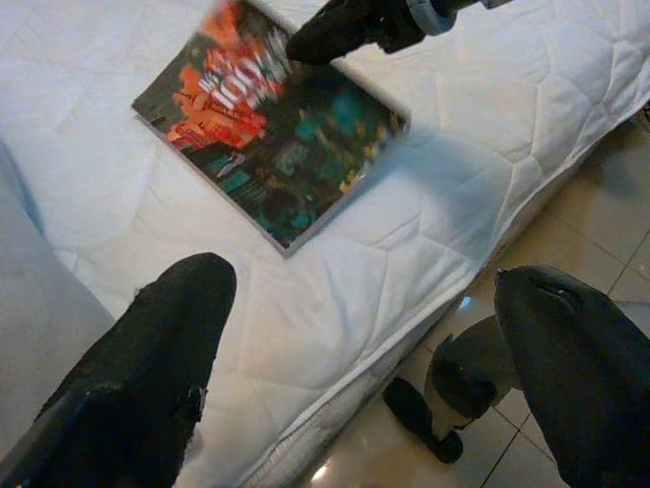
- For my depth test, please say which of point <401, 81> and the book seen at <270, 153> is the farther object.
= point <401, 81>
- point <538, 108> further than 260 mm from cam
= Yes
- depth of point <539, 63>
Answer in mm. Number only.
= 510
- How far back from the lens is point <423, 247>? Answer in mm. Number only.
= 383
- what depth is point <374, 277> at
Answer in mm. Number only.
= 356
